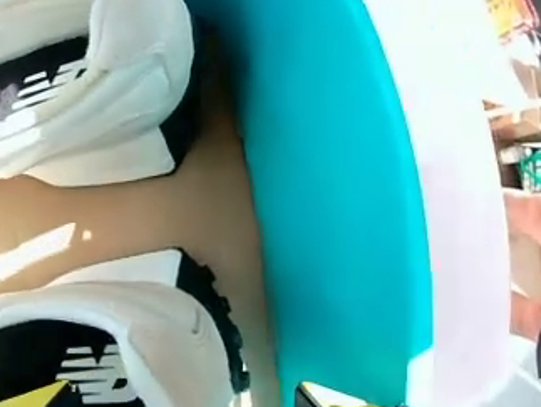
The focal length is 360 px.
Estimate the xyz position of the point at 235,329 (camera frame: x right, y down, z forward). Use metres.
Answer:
(-0.019, 0.072, 0.195)

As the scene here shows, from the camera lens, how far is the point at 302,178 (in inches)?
5.46

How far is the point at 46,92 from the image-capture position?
0.142 meters

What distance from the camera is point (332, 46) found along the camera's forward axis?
0.096 metres

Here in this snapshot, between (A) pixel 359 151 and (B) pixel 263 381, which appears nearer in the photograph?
(A) pixel 359 151

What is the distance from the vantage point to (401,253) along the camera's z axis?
3.36 inches

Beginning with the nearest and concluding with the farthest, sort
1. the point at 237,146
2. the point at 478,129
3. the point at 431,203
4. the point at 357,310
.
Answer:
1. the point at 357,310
2. the point at 237,146
3. the point at 431,203
4. the point at 478,129

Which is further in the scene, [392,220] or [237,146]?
[237,146]

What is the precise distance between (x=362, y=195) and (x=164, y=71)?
0.266ft

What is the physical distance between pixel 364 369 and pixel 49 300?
4.22 inches

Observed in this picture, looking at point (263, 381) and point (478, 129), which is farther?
point (478, 129)

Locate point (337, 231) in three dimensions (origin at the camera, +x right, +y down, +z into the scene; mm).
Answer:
(23, 9, 118)

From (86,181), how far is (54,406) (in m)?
0.132

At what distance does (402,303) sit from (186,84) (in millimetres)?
115

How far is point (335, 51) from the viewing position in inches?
3.74

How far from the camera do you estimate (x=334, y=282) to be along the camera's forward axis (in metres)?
0.125

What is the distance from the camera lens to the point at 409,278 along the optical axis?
0.272 feet

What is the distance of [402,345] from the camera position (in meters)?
0.086

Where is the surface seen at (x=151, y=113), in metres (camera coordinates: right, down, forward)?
(-0.048, -0.039, 0.139)

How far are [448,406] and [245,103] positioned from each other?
292mm

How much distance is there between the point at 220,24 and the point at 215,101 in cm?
5.1

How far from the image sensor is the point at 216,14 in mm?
198

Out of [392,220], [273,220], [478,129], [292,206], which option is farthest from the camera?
[478,129]
